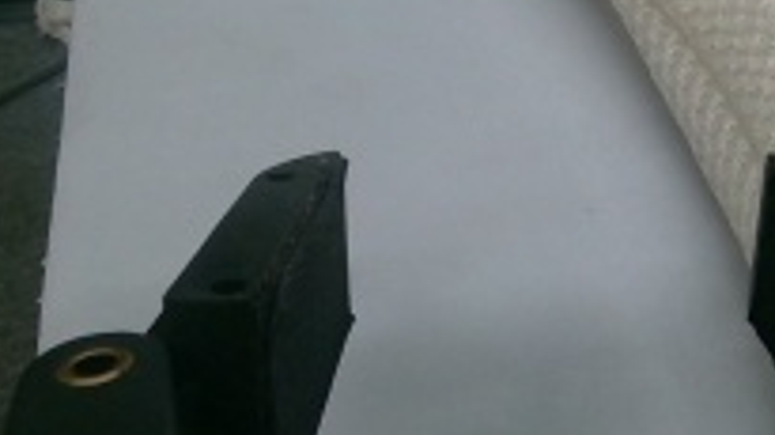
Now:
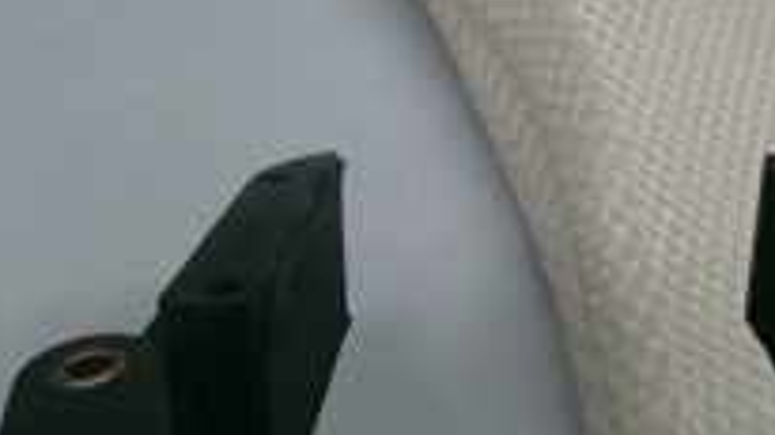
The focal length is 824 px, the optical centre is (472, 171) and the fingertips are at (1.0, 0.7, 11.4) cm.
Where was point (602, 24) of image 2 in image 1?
out of view
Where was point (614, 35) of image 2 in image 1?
out of view
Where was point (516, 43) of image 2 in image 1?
[712, 33]
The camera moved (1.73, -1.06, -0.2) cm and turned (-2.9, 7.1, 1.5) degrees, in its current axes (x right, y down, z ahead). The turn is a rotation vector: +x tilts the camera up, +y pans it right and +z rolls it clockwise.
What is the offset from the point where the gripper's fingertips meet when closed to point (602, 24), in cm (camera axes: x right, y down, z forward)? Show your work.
Same point in image 1: out of view, so can't triangulate
Depth by eye ≈ 18.9 cm
Right of the camera = (x − centre x) × depth ÷ focal length = (602 − 472) × 18.9 ÷ 824 = 3.0 cm
Down from the camera = (y − centre y) × depth ÷ focal length = (24 − 171) × 18.9 ÷ 824 = -3.4 cm
Offset = (right, down, depth) − fingertips = (3.0, -3.4, 18.9) − (1.0, 0.7, 11.4) = (2.0, -4.1, 7.5) cm
Between the fingers? no
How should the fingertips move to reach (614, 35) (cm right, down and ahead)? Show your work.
Same point in image 1: out of view, so can't triangulate
Depth by eye ≈ 18.9 cm
Right of the camera = (x − centre x) × depth ÷ focal length = (614 − 472) × 18.9 ÷ 824 = 3.3 cm
Down from the camera = (y − centre y) × depth ÷ focal length = (35 − 171) × 18.9 ÷ 824 = -3.1 cm
Offset = (right, down, depth) − fingertips = (3.3, -3.1, 18.9) − (1.0, 0.7, 11.4) = (2.3, -3.8, 7.5) cm
Between the fingers? no
